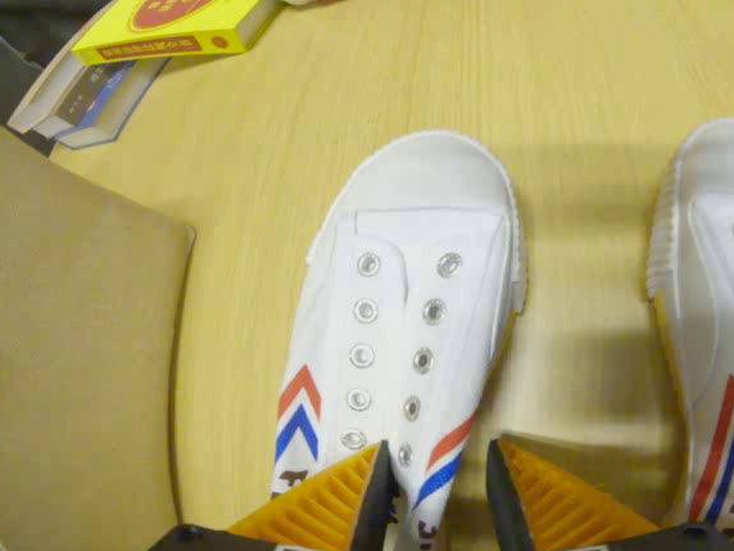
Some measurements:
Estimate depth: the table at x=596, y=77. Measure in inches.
~7.0 inches
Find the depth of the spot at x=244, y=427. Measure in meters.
~0.211 meters
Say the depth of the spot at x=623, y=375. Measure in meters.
~0.136 meters
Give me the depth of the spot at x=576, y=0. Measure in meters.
~0.201 meters
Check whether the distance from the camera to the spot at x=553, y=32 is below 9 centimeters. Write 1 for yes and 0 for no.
0
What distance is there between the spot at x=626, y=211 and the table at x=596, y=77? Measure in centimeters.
~9.8 centimeters
